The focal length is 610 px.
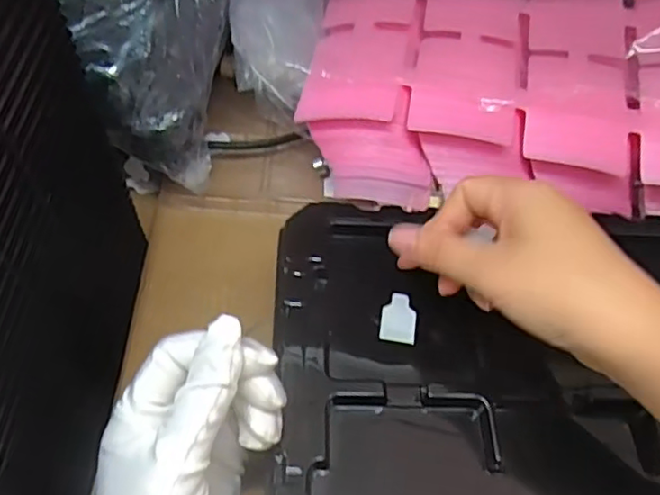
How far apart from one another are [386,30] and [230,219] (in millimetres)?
192

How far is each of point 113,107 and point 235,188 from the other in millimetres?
108

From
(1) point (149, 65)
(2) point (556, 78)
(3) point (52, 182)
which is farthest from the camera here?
(2) point (556, 78)

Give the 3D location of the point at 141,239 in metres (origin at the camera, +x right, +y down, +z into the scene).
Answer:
(-0.135, -0.006, 0.434)

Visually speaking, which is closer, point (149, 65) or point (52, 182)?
point (52, 182)

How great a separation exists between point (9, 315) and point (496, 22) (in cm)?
40.7

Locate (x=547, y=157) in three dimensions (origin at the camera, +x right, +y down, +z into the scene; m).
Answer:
(0.153, -0.063, 0.426)

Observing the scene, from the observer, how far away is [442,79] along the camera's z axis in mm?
439

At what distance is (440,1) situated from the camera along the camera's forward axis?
0.49 metres

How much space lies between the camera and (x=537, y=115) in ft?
1.42

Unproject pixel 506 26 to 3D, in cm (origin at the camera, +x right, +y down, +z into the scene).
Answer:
(13.9, -17.4, 47.7)

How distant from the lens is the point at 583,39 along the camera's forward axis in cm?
46.9

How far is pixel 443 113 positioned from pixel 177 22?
195 mm

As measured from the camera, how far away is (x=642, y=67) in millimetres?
461

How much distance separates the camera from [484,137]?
0.42m

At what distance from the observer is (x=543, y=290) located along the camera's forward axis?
0.26 m

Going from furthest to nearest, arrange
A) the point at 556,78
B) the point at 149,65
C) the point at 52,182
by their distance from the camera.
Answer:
the point at 556,78 > the point at 149,65 > the point at 52,182

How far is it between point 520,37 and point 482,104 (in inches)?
3.44

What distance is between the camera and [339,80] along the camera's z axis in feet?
1.41

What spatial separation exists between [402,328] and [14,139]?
209 millimetres

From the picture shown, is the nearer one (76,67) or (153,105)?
(76,67)

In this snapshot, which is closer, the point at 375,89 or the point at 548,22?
the point at 375,89

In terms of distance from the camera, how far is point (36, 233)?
10.95 inches
